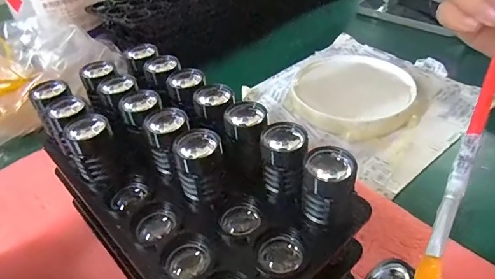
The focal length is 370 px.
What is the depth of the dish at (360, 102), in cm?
37.3
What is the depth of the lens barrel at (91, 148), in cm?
20.2
